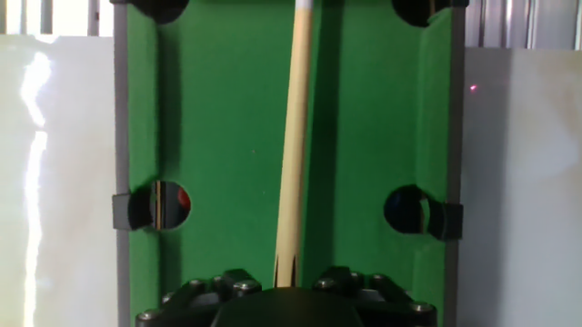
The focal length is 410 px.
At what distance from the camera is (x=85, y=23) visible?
34.5 centimetres

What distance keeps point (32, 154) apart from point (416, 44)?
32.1 centimetres

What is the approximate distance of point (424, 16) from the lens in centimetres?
28.7

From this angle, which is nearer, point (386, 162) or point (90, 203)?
point (386, 162)

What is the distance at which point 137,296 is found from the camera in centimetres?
27.9

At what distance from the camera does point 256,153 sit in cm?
28.9

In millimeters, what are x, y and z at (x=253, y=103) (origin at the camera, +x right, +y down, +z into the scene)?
(-28, -40, 287)

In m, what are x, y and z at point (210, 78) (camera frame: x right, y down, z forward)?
(-0.058, -0.057, 0.287)

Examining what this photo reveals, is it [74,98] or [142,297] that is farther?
[74,98]

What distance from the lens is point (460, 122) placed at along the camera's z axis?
271 mm

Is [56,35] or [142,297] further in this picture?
[56,35]

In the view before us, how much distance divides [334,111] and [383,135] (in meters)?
0.038

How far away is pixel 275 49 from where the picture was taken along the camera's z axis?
0.285 m

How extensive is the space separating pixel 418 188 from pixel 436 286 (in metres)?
0.066

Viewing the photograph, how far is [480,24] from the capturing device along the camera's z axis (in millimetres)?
341

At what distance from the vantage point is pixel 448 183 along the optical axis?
0.271m

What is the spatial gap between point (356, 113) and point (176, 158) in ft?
0.424

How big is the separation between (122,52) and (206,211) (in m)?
0.121

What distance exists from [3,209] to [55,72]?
126 millimetres

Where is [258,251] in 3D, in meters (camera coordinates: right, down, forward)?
(-0.025, 0.065, 0.292)

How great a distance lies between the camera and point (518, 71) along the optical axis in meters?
0.339
